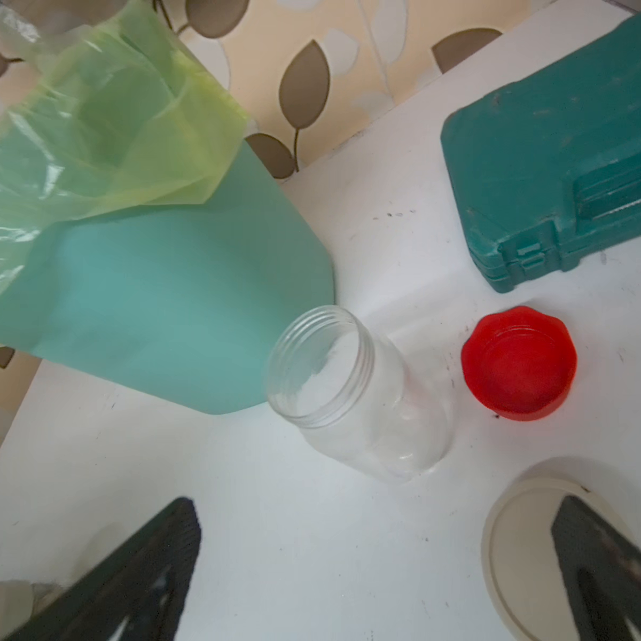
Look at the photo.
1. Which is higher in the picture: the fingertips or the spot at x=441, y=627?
In the picture, the fingertips appear higher than the spot at x=441, y=627.
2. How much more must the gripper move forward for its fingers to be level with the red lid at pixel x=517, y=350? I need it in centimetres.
Approximately 16.5 cm.
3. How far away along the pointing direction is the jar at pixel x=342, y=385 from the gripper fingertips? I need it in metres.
Still 0.092 m.
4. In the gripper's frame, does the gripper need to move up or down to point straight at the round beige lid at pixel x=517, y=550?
Move the gripper down.
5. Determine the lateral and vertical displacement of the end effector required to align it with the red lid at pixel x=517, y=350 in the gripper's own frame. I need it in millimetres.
It's 107 mm right and 54 mm down in the gripper's frame.
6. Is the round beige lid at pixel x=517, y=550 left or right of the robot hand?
The answer is right.
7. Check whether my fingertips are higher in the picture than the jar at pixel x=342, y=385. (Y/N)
N.
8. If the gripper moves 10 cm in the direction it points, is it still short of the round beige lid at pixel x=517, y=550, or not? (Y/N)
N
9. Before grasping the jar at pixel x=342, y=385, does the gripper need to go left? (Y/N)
Y
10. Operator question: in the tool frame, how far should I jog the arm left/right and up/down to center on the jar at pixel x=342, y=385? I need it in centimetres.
To center the jar at pixel x=342, y=385 on the tool axis, the gripper moves 1.6 cm left and 2.9 cm down.
